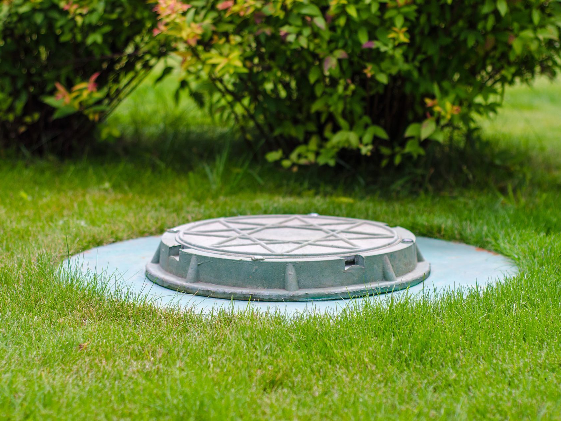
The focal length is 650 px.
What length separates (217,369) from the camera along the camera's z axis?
193cm

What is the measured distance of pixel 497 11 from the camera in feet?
13.1

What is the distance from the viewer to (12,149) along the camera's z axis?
511 cm

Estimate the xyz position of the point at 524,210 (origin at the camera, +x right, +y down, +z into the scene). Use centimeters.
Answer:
(144, 0, 384)

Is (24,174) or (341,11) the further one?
(24,174)

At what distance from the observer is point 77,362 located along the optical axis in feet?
6.49

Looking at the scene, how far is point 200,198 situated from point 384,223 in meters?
1.54

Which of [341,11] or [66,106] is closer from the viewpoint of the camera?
[341,11]

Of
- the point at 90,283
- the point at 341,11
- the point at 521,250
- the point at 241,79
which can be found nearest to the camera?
the point at 90,283

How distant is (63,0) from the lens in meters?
4.28

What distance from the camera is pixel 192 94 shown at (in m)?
4.78

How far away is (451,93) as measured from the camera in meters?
3.92

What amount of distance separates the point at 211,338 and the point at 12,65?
11.8 ft

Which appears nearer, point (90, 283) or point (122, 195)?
point (90, 283)

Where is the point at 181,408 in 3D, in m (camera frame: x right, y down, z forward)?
(-0.26, 0.52, 1.72)

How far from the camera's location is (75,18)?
443 cm

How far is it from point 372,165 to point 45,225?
7.62 ft

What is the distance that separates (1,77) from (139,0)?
51.2 inches

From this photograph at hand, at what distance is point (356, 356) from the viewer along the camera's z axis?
2009 mm

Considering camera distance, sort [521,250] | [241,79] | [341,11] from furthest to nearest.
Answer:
[241,79] > [341,11] > [521,250]

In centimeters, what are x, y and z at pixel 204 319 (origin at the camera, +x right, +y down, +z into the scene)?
(-26, 38, 227)

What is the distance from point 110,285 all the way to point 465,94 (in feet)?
8.05

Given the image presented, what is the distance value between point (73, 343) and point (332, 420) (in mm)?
895
